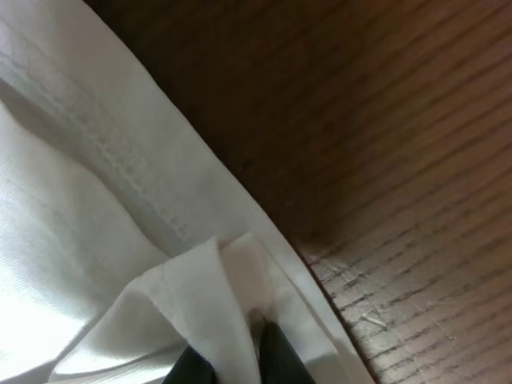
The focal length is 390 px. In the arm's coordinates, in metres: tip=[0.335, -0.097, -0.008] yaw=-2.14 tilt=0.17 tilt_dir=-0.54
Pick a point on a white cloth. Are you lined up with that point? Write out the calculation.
White cloth: pixel (46, 181)
Spot straight below the gripper: (239, 356)
Offset right in the picture ≈ -0.043 m
Offset up in the picture ≈ 0.043 m
Picture right, in the arm's axes = (cos(yaw), sin(yaw)) = (cos(-2.14), sin(-2.14)) = (-0.539, -0.842)
Picture up, in the arm's axes = (-sin(yaw), cos(yaw)) = (0.842, -0.539)
Move = offset right × picture right + offset up × picture up = -0.043 × (-0.539, -0.842) + 0.043 × (0.842, -0.539) = (0.059, 0.013) m
Goal = tip + move = (0.335, -0.097) + (0.059, 0.013) = (0.394, -0.084) m
Distance to move = √(0.059² + 0.013²) = 0.060 m
Lined up (within 0.02 m)? 0.060 ≥ 0.02, so no
